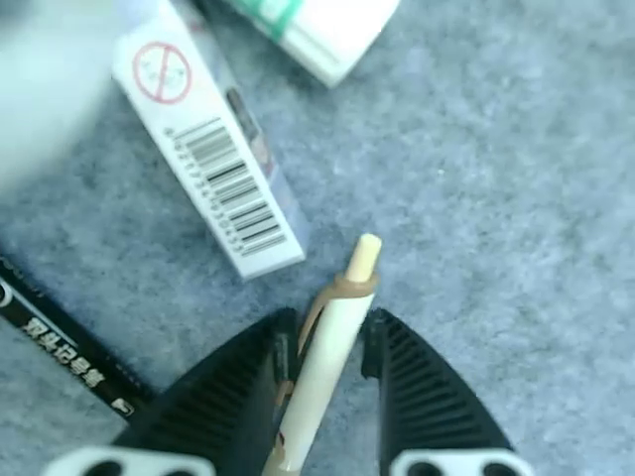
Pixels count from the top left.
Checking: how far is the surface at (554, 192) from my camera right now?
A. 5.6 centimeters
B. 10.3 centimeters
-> B
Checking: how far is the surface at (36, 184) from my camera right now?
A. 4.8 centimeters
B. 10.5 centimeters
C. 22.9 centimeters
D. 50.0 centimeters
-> B
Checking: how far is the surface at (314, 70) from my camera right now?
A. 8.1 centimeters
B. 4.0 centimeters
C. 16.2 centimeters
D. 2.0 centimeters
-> A
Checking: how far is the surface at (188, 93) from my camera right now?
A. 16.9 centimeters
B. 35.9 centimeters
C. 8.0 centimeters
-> C
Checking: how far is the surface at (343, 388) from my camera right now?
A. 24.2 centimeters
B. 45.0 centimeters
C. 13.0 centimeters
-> C
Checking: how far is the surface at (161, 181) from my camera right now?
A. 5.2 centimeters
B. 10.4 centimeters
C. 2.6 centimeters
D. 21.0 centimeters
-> B
